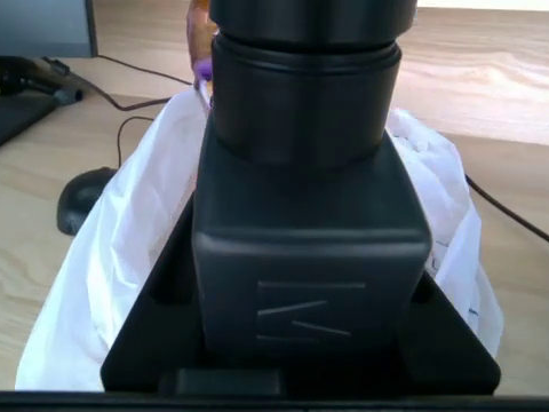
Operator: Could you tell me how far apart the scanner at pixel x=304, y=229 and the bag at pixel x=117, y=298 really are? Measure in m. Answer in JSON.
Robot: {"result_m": 0.185}
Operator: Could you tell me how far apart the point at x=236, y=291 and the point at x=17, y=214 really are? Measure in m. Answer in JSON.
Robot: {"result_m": 0.387}
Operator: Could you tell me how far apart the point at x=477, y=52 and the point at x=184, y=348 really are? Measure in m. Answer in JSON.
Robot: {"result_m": 0.509}
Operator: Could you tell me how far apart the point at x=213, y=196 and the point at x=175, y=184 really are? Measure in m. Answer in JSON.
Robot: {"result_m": 0.250}
